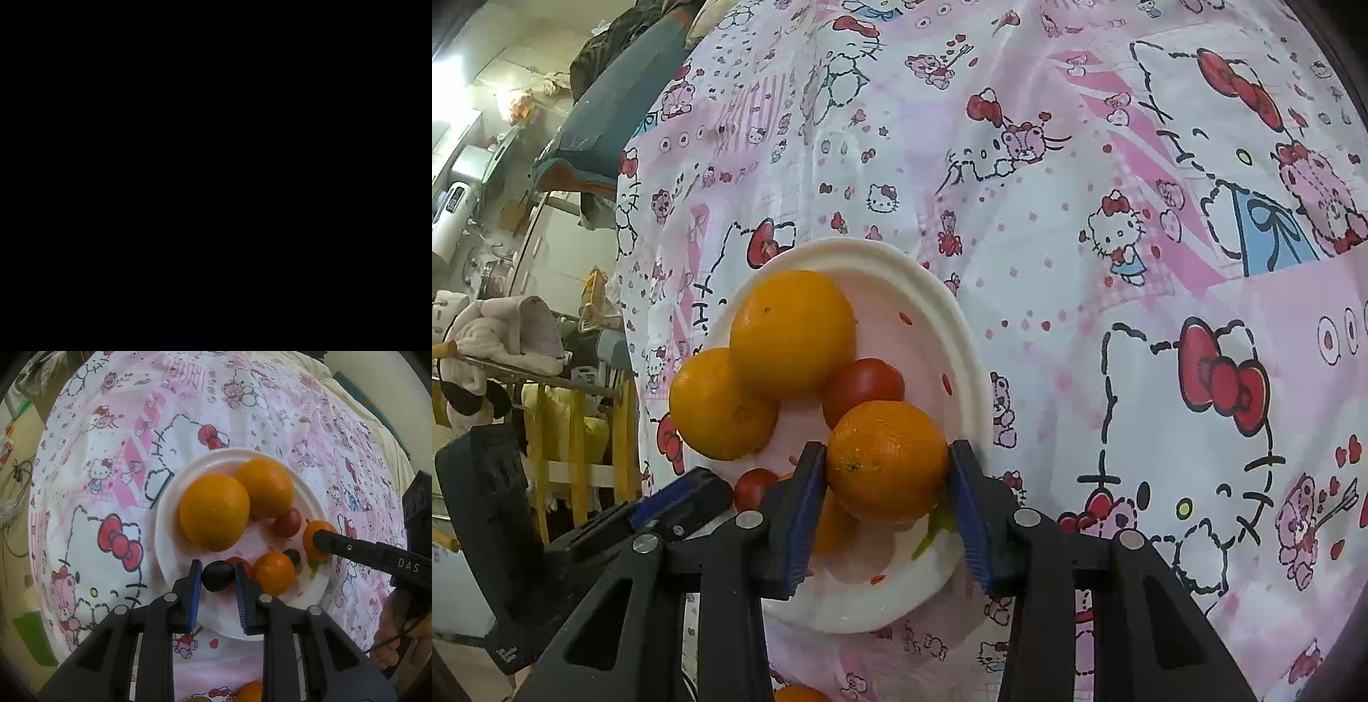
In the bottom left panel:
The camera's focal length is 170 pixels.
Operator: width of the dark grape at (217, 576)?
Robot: The width of the dark grape at (217, 576) is 2.5 cm.
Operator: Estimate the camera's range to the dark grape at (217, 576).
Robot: The range from the camera to the dark grape at (217, 576) is 11.2 cm.
